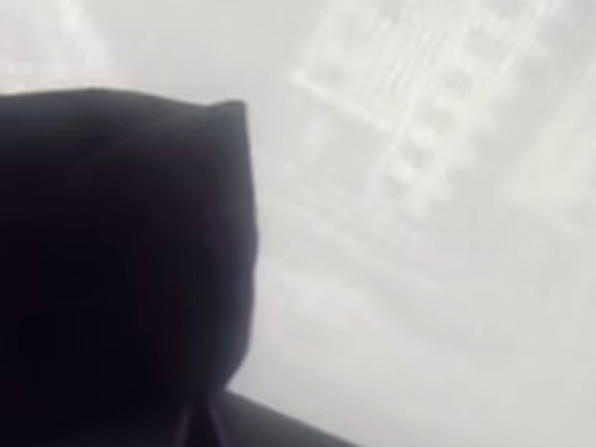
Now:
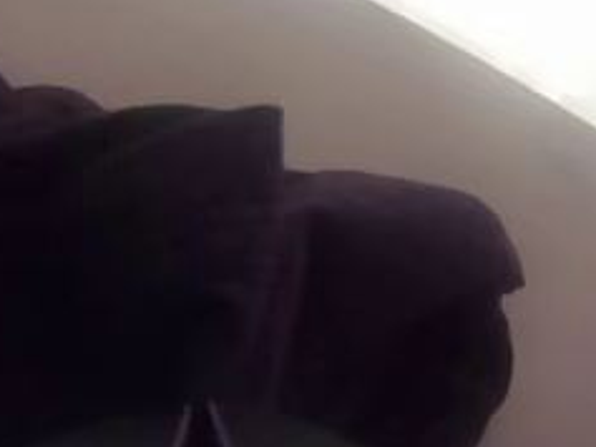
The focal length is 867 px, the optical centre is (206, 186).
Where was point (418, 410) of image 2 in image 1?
out of view
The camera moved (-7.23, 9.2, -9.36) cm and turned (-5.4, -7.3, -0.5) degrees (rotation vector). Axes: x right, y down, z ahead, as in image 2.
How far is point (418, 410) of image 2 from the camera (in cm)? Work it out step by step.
In image 1: out of view, so can't triangulate
Depth ~ 17.2 cm
